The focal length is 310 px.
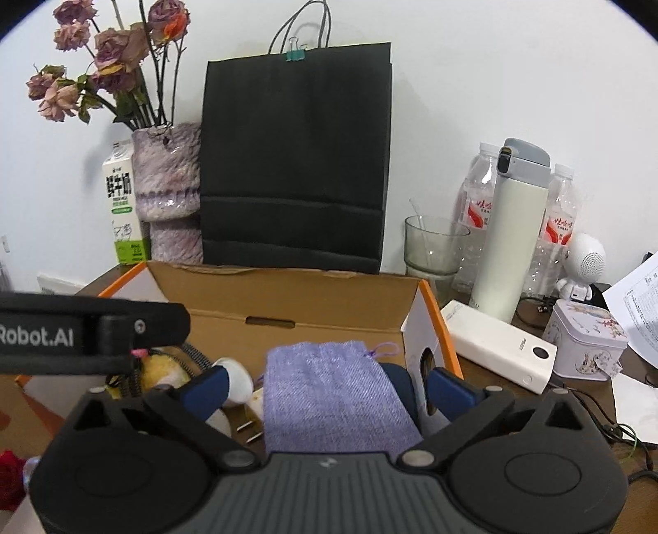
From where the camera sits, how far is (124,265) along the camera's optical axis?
0.493 metres

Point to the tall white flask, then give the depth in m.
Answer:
[514,234], 0.292 m

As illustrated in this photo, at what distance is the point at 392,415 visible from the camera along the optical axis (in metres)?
0.193

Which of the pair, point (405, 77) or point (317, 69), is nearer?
point (317, 69)

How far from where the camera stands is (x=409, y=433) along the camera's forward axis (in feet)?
0.592

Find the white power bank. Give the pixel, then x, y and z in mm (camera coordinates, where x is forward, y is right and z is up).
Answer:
(500, 355), at (276, 175, -62)

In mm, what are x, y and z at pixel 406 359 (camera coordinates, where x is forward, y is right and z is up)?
(303, 78, -66)

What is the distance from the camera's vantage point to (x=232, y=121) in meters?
0.338

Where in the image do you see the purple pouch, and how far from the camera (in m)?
(335, 394), 0.210 m

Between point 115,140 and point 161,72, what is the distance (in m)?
0.320

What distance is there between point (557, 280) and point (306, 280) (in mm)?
413

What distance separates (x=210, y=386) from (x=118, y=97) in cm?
47.4

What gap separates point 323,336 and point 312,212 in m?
0.154

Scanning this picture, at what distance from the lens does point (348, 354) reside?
0.260 meters

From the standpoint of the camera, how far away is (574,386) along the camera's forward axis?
0.837ft

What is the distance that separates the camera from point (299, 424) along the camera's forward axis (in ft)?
0.609

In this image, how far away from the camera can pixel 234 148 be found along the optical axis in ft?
1.163

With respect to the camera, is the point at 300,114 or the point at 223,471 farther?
the point at 300,114

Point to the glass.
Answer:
(434,249)

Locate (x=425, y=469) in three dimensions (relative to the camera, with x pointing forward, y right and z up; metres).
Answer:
(0.053, 0.019, -0.035)

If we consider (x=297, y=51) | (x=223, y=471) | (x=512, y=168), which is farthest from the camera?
(x=297, y=51)

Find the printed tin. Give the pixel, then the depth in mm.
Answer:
[588, 343], 246 mm
